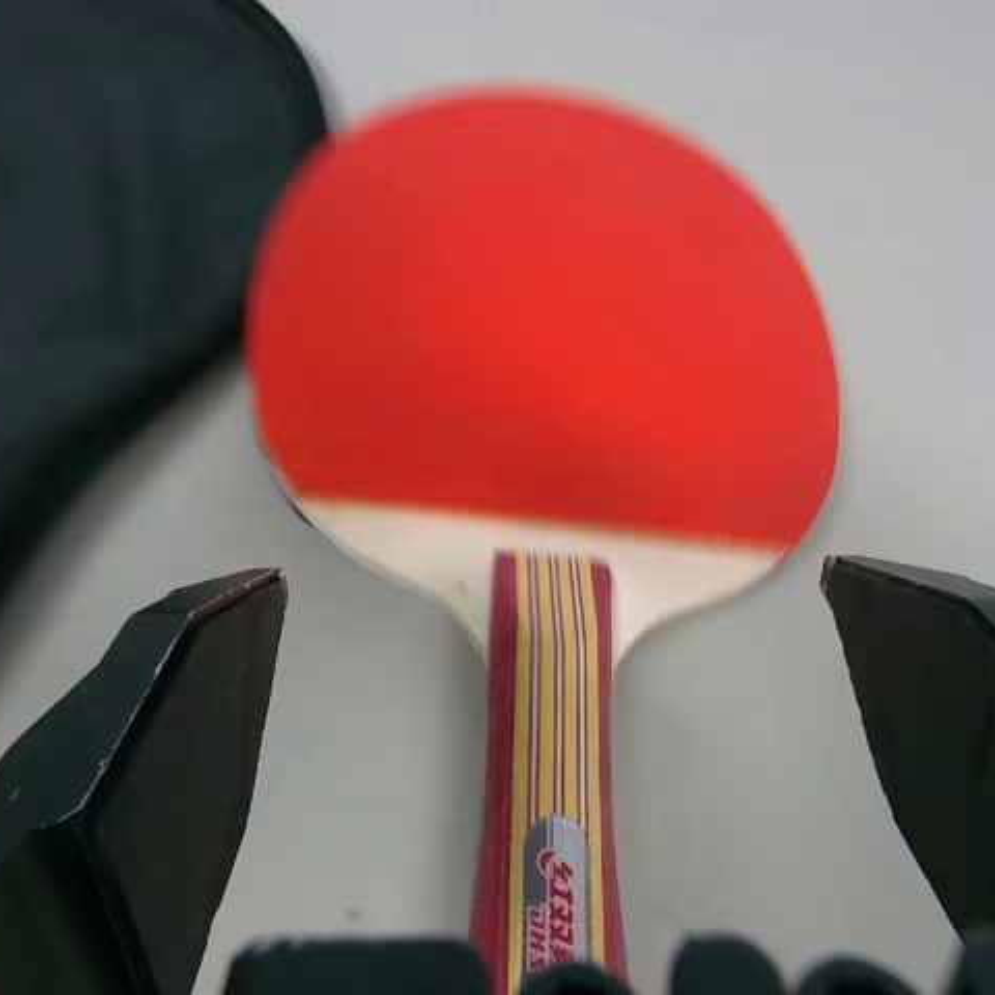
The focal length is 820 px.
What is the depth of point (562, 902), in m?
0.142
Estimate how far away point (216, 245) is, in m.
0.216
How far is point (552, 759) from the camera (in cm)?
15.8
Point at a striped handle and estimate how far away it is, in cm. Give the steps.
Location: (546, 786)
Edge pixels: (487, 774), (611, 770)
Size in pixels = sqrt((611 - 487)^2 + (774 - 770)^2) = 124 px
Real size ≈ 2.4 cm
Distance = focal length * real size / size in pixels = 820 * 2.4 / 124 = 15.9 cm
